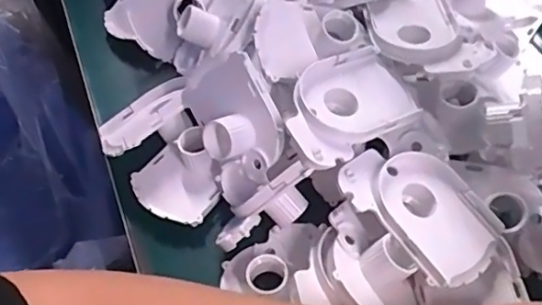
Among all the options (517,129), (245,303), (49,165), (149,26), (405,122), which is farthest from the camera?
(49,165)

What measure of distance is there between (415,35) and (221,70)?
0.146 metres

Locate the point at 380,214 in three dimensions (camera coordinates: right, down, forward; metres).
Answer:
(0.067, 0.038, 0.338)

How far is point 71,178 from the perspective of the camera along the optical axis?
720mm

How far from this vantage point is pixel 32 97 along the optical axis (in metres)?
0.694

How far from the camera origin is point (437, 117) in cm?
39.5

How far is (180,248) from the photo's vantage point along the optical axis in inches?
15.92

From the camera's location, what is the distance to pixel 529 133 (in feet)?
1.060

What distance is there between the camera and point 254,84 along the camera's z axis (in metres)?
0.367

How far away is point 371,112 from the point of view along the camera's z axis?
364 mm

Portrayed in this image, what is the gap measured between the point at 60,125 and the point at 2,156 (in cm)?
25.6

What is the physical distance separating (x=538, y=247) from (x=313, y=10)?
229 mm

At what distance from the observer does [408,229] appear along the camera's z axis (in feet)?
1.099

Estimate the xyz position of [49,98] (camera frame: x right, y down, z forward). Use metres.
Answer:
(-0.276, -0.067, 0.685)

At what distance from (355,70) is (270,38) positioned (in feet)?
0.211

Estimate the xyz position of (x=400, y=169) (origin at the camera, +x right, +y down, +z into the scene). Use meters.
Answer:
(0.085, 0.011, 0.359)

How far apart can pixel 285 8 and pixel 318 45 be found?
0.130 ft

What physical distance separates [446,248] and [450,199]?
0.034m

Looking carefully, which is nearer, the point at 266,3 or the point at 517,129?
the point at 517,129

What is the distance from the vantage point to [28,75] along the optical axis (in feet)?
2.241

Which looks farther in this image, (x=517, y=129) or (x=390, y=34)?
(x=390, y=34)

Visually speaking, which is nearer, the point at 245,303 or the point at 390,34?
the point at 245,303

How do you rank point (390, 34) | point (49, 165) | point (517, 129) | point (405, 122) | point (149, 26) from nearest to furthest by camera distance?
1. point (517, 129)
2. point (405, 122)
3. point (390, 34)
4. point (149, 26)
5. point (49, 165)
